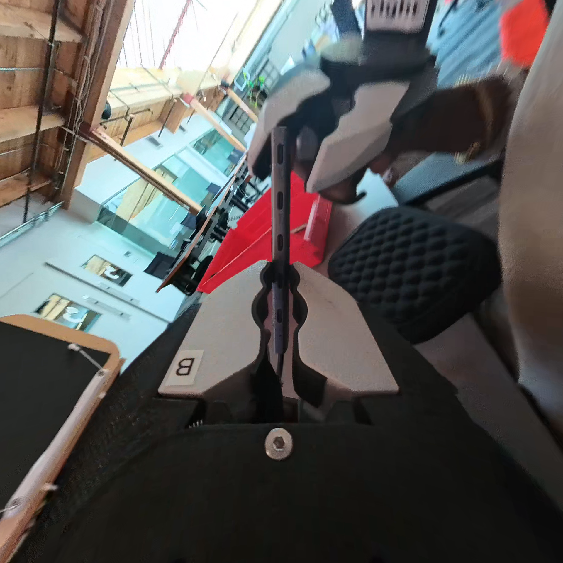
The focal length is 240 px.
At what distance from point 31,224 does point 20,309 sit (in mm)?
1547

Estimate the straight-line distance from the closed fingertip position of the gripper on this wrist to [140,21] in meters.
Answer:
6.062

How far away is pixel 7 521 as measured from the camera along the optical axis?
329 millimetres

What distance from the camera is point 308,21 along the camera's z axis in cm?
452.8

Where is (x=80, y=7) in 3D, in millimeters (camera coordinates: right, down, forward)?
(-2507, -3416, 2941)

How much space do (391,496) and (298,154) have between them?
18.5 centimetres

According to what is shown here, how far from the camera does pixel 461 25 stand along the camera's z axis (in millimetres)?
2242

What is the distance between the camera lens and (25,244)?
4.095 meters

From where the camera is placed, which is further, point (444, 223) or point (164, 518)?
point (444, 223)

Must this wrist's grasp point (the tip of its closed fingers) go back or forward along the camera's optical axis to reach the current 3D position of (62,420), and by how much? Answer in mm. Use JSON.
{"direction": "forward", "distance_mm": 254}

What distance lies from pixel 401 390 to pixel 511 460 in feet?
0.373

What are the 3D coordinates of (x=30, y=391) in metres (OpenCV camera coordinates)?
(-0.442, 0.194, 0.416)

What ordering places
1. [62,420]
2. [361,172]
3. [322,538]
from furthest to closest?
[62,420], [361,172], [322,538]

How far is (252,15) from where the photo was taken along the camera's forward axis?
4.717m

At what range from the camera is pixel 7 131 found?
298.6cm

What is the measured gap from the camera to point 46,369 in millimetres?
445

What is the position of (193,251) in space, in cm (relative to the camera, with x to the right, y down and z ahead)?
(-97.9, -33.4, 262.3)

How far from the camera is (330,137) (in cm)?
11.5

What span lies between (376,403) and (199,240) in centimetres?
305.3

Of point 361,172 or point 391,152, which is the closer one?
point 361,172

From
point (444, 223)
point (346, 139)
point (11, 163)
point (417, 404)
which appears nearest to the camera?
point (417, 404)

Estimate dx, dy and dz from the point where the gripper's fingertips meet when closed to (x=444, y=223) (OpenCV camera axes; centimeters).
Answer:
(15.1, -4.9, 6.2)

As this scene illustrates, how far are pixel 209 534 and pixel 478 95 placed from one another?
0.919ft

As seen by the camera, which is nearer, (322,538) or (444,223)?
(322,538)

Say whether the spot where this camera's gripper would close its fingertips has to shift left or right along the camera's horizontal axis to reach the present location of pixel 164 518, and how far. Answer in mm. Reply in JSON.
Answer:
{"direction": "left", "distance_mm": 18}

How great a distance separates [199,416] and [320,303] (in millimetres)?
62

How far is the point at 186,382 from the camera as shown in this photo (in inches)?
2.68
